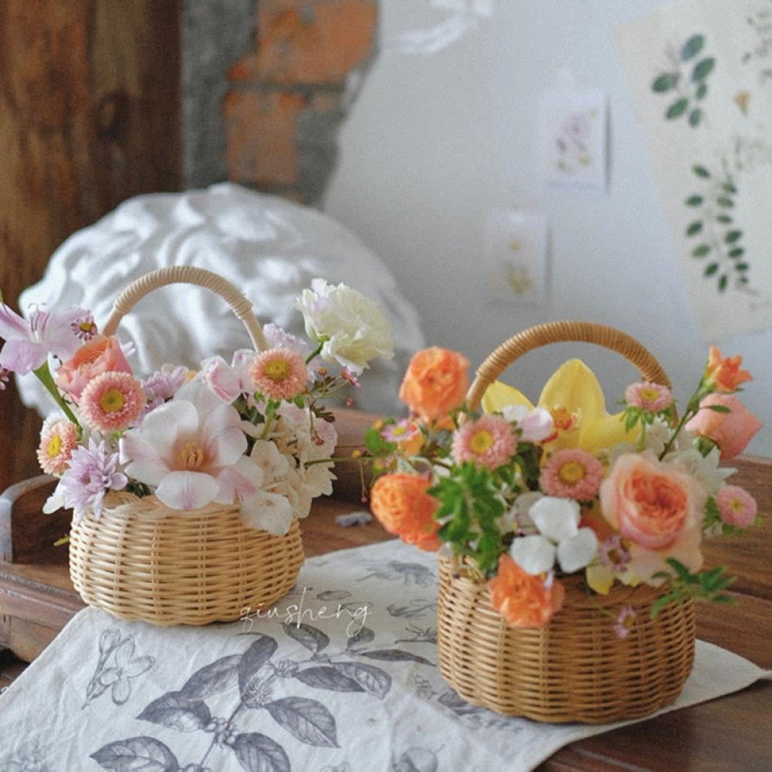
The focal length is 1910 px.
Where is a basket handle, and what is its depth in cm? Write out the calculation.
Pixel: (562, 336)
Edges: (477, 369), (642, 344)
Apparent size = √((642 - 477)² + (369 - 344)²) = 167 px
Physical size ≈ 9.3 cm
Distance from the camera = focal length · physical size / apparent size = 1910 · 9.3 / 167 = 106.4 cm
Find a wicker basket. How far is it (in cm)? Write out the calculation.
Pixel: (580, 628)
Edges: (555, 325), (567, 720)
Apparent size = √((567 - 555)² + (720 - 325)²) = 395 px
Physical size ≈ 21.4 cm
Distance from the camera = focal length · physical size / apparent size = 1910 · 21.4 / 395 = 103.5 cm
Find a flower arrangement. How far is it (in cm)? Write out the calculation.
Pixel: (563, 482)
Edges: (378, 470), (752, 498)
Apparent size = √((752 - 378)² + (498 - 470)²) = 375 px
Physical size ≈ 19.5 cm
Distance from the camera = focal length · physical size / apparent size = 1910 · 19.5 / 375 = 99.3 cm
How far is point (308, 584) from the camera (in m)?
1.24
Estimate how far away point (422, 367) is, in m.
0.99
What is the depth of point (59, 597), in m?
1.23
